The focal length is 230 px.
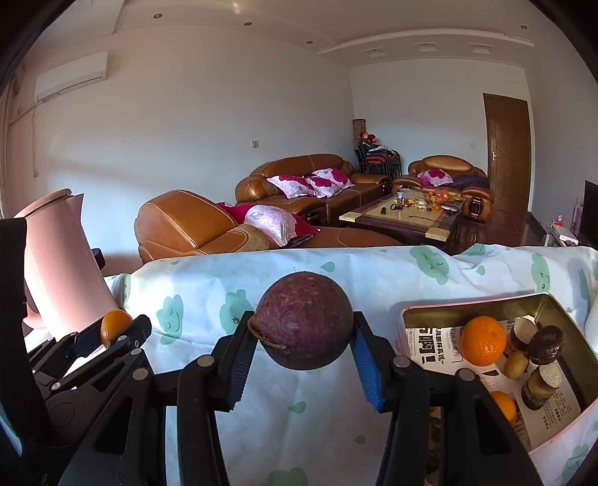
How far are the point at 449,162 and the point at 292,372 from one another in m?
3.973

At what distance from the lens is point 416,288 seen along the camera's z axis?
19.6 cm

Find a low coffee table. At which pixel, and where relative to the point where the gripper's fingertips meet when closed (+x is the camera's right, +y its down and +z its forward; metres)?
[404,217], offset (0.719, -0.318, 1.350)

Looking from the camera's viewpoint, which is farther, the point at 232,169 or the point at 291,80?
the point at 291,80

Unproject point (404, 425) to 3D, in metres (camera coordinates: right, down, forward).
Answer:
(0.027, 0.044, 0.044)

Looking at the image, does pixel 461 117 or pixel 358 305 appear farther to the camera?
pixel 461 117

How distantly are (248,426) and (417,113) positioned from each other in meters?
4.568

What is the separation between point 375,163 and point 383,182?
574 millimetres

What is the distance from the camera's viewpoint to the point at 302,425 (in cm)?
13.5

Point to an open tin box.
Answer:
[553,303]

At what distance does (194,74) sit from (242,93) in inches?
26.46

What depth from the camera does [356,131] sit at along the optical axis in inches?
156.85

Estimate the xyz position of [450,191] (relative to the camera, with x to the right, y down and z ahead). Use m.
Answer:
(1.949, -0.860, 2.462)

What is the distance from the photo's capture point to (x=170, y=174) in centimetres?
187.4

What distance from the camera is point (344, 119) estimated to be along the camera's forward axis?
3689 millimetres

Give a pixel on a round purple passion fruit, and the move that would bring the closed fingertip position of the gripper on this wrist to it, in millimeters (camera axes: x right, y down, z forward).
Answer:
(305, 320), offset (0, -10, -37)

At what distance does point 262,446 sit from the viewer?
0.397 ft

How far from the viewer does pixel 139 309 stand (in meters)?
0.256

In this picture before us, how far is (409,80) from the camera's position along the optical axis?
9.494 ft

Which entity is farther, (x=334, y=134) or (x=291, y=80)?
(x=334, y=134)
